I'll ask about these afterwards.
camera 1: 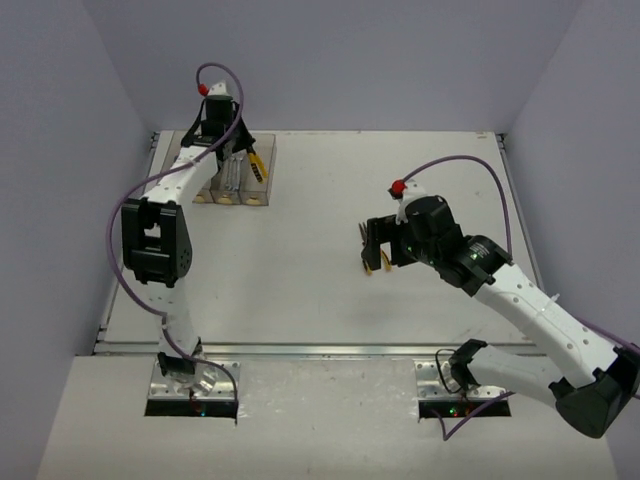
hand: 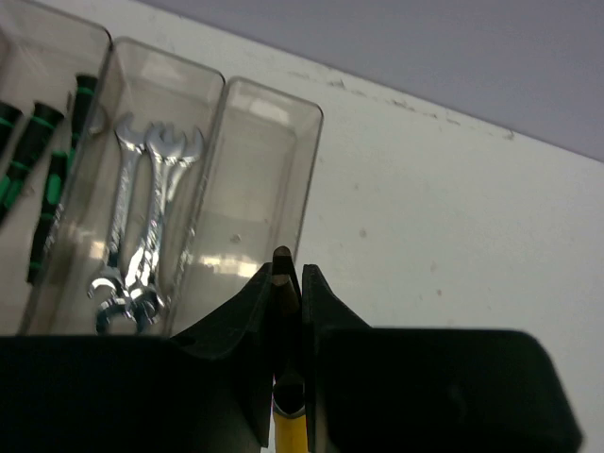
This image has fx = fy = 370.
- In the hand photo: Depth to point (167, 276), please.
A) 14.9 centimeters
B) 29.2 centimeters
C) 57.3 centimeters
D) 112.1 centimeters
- B) 29.2 centimeters
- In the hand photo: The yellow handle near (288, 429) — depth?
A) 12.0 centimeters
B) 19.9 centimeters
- A) 12.0 centimeters
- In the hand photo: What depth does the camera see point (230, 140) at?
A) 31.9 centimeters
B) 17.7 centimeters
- A) 31.9 centimeters
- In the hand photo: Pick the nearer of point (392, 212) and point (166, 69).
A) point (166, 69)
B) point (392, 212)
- A) point (166, 69)
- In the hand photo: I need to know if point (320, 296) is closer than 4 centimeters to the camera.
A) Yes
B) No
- B) No
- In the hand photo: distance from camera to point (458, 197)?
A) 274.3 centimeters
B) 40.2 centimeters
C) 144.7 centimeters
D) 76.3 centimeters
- B) 40.2 centimeters
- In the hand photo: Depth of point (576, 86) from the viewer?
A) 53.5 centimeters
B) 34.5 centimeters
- B) 34.5 centimeters
